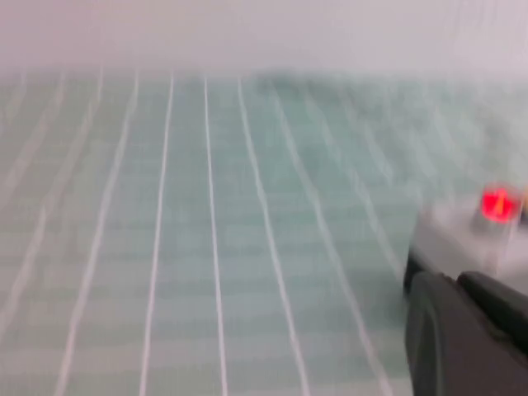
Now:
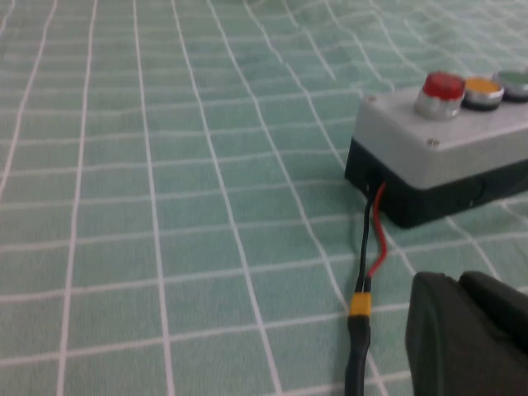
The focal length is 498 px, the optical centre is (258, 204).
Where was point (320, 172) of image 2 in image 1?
[380, 283]
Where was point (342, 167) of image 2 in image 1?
[402, 279]
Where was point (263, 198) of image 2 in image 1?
[325, 308]
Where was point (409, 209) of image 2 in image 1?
hidden
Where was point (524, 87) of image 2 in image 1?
out of view
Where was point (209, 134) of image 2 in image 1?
[272, 242]
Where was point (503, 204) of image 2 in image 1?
out of view
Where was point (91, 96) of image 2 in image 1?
[166, 204]
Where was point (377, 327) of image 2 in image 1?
out of view
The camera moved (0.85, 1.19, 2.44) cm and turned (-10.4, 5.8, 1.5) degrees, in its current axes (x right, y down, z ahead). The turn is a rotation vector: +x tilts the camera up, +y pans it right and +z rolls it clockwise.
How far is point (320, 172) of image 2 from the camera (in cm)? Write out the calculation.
Match in image 1: (380, 283)
Lens distortion: small
Corrected for the turn = (380, 283) rotated by (10.4, -5.8, -1.5) degrees = (327, 189)
Disparity in y = 189 - 172 = 17 px
Pixels from centre = 189 - 204 = -15 px
Depth = (focal length * move down - pixels from centre * move ahead) / disparity = (498 * 1.19 - (-15) * 2.44) / 17 = (592.62 - (-36.6)) / 17 = 629.22 / 17 = 37.0 cm
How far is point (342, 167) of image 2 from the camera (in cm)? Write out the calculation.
Match in image 1: (402, 279)
Lens distortion: small
Corrected for the turn = (402, 279) rotated by (10.4, -5.8, -1.5) degrees = (348, 184)
Disparity in y = 184 - 167 = 17 px
Pixels from centre = 184 - 204 = -20 px
Depth = (focal length * move down - pixels from centre * move ahead) / disparity = (498 * 1.19 - (-20) * 2.44) / 17 = (592.62 - (-48.8)) / 17 = 641.42 / 17 = 37.7 cm
